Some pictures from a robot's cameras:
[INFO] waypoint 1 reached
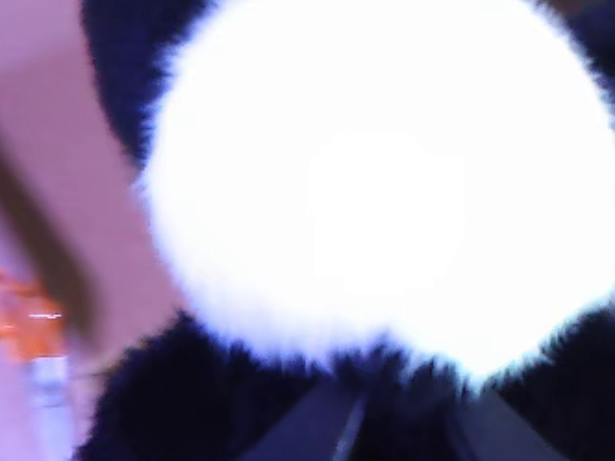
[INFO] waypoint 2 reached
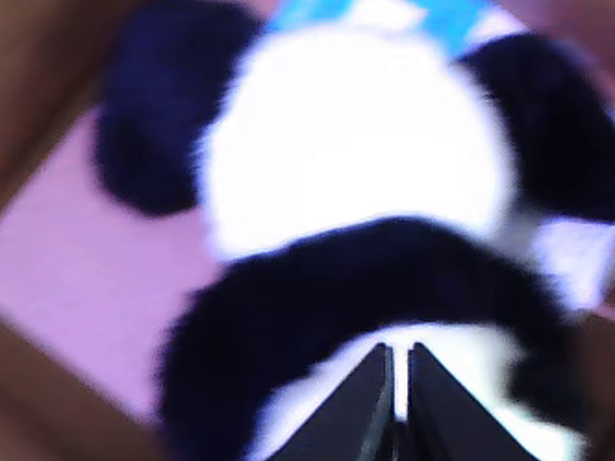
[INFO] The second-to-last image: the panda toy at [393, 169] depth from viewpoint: 3.9 inches
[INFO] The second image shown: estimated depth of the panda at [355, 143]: 8.0 inches
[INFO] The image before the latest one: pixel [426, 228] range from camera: 3.9 inches
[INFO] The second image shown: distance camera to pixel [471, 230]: 8.0 inches
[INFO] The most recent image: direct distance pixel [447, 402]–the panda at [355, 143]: 4.2 inches
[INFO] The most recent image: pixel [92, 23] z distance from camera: 11.1 inches
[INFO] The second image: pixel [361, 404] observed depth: 4.3 inches
